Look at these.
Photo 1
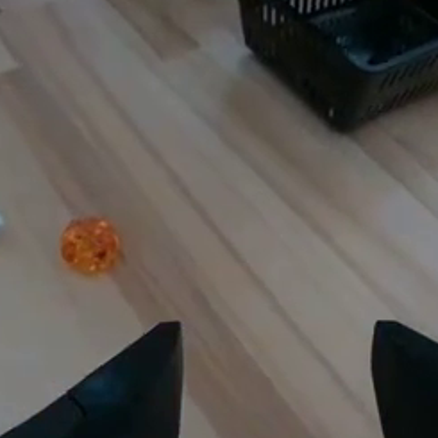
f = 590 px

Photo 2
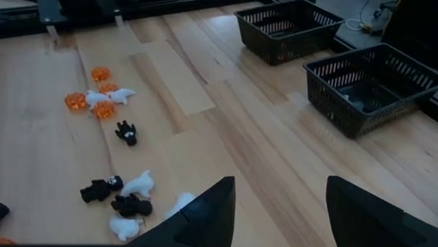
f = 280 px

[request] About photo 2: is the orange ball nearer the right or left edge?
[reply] left
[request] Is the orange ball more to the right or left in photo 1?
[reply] left
